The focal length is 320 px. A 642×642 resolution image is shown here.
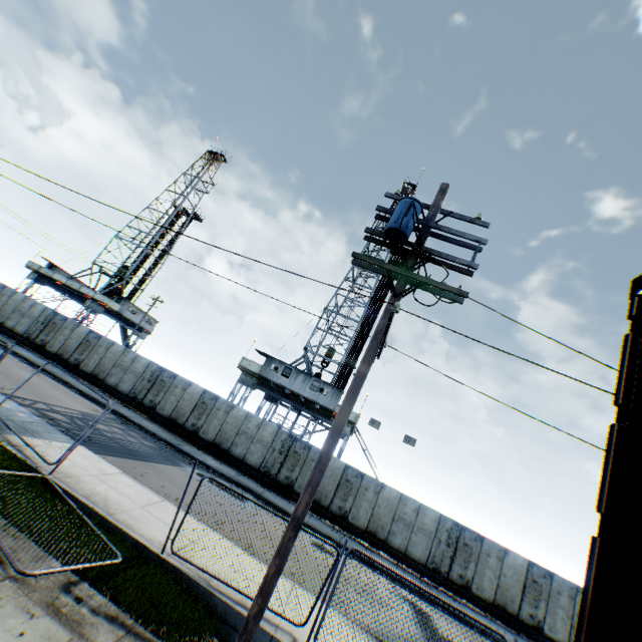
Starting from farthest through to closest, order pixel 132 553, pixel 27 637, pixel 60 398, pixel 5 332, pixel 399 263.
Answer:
pixel 399 263, pixel 5 332, pixel 60 398, pixel 132 553, pixel 27 637

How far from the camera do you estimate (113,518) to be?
315 inches

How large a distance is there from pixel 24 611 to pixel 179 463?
12318 millimetres

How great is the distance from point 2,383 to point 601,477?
2036cm

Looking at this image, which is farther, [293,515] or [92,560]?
[92,560]

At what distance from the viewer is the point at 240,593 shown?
7594 millimetres

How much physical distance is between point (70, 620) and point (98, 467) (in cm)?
662

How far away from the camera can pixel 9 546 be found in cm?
543

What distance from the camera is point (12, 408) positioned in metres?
11.6

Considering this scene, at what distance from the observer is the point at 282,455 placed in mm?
20734

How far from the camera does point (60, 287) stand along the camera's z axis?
3981 centimetres

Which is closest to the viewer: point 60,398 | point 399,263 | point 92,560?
point 92,560

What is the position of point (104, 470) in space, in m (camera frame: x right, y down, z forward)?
(-7.00, 4.85, 10.39)

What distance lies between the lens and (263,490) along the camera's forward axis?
18.8 m

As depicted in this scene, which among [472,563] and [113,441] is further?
[472,563]

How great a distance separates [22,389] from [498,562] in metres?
26.0

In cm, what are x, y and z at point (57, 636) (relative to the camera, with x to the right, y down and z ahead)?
(-364, 436, 443)

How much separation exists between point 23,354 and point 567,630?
118 ft

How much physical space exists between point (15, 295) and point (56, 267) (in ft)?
51.7

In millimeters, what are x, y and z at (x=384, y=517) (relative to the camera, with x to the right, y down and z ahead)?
(3773, 11617, 19016)

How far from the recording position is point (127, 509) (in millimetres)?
8766

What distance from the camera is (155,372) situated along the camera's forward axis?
2356 cm

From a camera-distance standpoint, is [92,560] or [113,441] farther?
[113,441]
